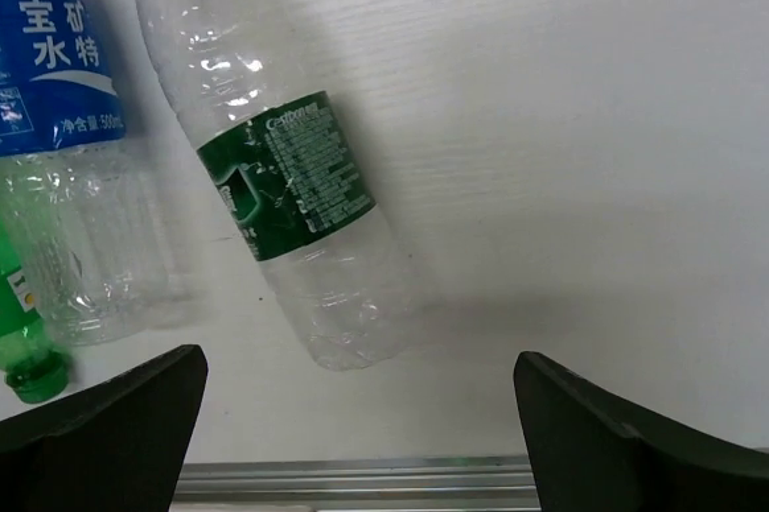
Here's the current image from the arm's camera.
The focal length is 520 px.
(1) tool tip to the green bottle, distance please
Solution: Approx. 23.8cm
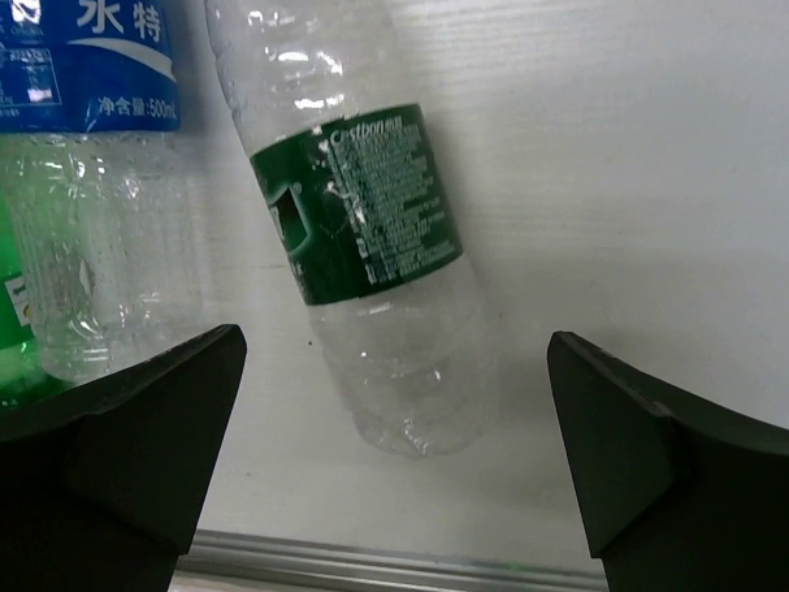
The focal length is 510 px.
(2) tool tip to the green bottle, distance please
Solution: Approx. 22.1cm
